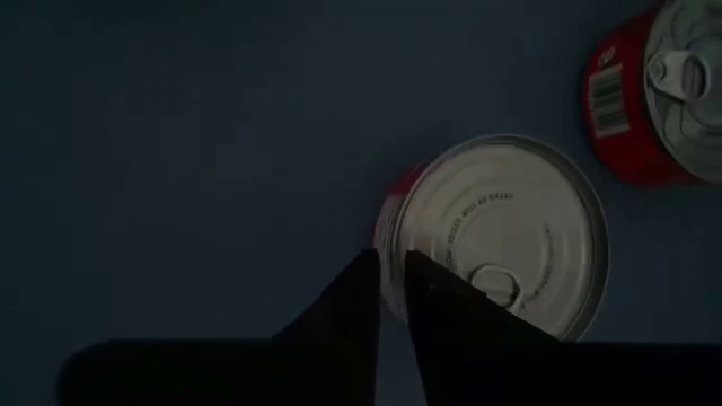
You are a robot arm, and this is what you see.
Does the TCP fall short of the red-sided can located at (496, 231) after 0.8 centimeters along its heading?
yep
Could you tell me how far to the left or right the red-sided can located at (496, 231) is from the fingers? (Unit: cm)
right: 3.6 centimeters
